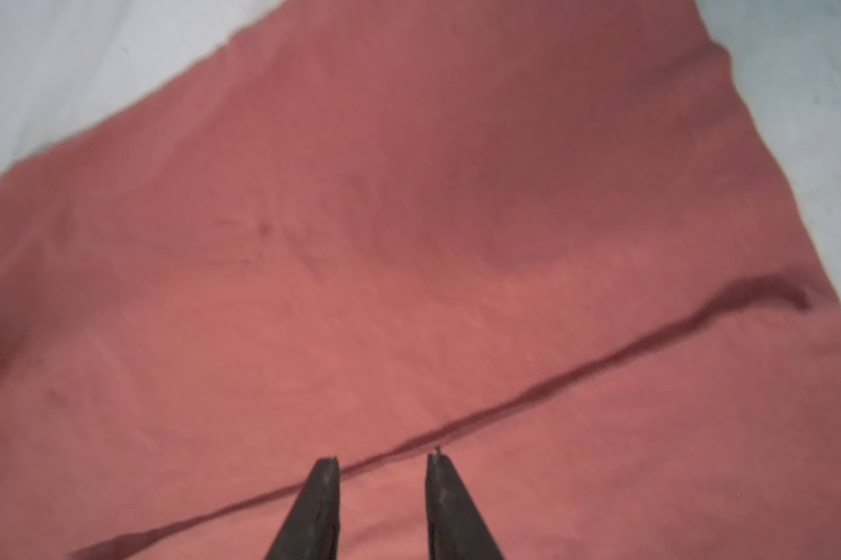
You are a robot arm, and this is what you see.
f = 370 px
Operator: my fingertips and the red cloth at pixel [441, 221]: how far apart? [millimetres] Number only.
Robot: 124
